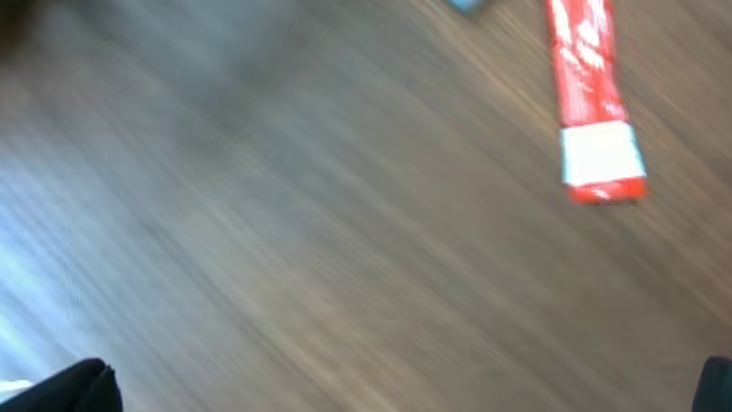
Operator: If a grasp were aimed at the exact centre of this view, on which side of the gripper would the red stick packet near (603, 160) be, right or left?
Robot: right
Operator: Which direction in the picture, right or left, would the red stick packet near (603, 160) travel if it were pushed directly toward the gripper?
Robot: left
